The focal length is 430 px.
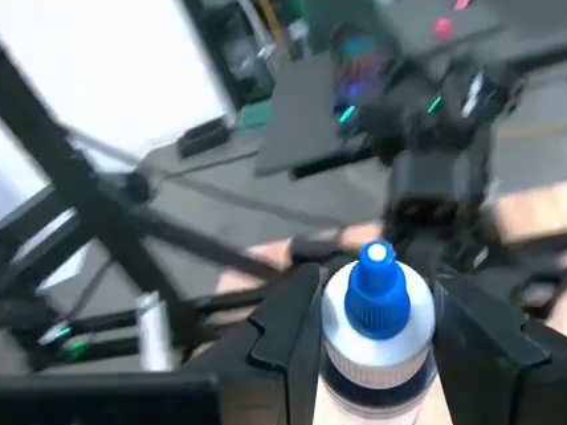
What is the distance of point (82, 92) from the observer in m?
3.208

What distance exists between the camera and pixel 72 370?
0.674 m

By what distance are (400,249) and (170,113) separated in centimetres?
346.8

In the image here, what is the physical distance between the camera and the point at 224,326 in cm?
58.4

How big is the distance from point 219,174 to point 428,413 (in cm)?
264.7

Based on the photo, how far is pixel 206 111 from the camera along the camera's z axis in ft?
11.562

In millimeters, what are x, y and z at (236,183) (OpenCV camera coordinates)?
(-284, -184, 2742)

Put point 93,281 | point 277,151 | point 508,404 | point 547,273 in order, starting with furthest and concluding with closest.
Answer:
1. point 93,281
2. point 277,151
3. point 547,273
4. point 508,404

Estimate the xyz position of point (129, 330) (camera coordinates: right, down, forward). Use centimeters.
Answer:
(-22.9, 17.7, 67.8)

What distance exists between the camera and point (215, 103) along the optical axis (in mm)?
3482

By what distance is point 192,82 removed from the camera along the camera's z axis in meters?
3.371

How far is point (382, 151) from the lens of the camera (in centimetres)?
32.1

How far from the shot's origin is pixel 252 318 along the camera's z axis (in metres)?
0.076

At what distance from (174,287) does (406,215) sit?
35.7 centimetres

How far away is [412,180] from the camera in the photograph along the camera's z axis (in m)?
0.268

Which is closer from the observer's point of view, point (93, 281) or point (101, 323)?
point (101, 323)

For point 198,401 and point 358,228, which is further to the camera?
point 358,228

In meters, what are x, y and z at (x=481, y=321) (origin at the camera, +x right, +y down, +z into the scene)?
(0.034, 0.018, 0.069)

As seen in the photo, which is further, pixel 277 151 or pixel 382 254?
pixel 277 151

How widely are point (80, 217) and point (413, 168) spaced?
362 mm

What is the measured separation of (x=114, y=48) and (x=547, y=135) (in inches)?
112.68

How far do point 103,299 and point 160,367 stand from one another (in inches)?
78.39

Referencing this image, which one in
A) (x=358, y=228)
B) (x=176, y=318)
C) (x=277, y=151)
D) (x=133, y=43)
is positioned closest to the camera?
(x=176, y=318)
